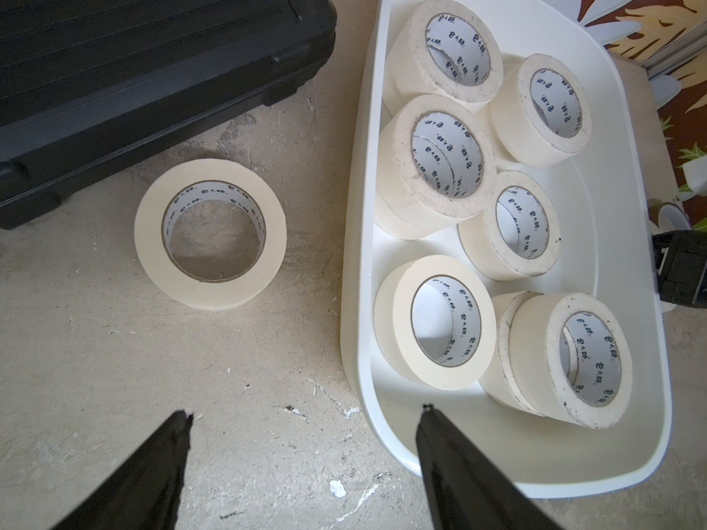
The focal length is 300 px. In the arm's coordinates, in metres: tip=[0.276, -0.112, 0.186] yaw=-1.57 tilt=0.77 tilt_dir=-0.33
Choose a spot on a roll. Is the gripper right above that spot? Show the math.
Roll: pixel (209, 179)
Going straight down, the gripper lands at: (251, 372)
Gap right in the image: about -0.045 m
Gap up in the image: about 0.147 m
Image right, in the arm's axes = (cos(yaw), sin(yaw)) = (cos(-1.57), sin(-1.57)) = (0.001, -1.000)
Image up, in the arm's axes = (-sin(yaw), cos(yaw)) = (1.000, 0.001)
Move = gap right * image right + gap up * image up = -0.045 * (0.001, -1.000) + 0.147 * (1.000, 0.001) = (0.147, 0.045) m
Target = tip + move = (0.276, -0.112) + (0.147, 0.045) = (0.423, -0.067) m
Distance to move = sqrt(0.147^2 + 0.045^2) = 0.154 m
Lined up (within 0.02 m)? 0.154 >= 0.02, so no
